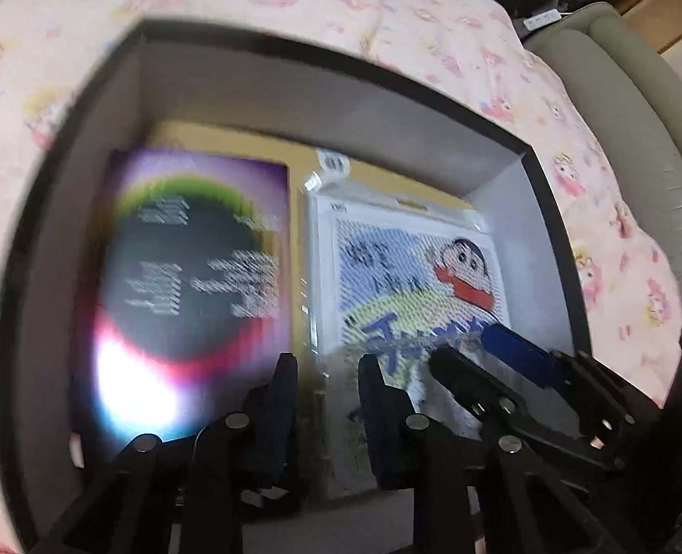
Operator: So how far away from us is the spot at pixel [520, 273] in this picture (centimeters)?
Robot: 20.7 centimeters.
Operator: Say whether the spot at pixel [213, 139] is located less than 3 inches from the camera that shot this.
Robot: No.
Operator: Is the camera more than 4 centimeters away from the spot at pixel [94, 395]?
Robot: Yes.
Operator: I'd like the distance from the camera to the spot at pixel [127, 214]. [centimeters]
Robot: 12.5 centimeters.
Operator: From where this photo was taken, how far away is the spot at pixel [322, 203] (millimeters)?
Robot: 183 millimeters.
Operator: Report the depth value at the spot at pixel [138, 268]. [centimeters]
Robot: 12.2 centimeters.
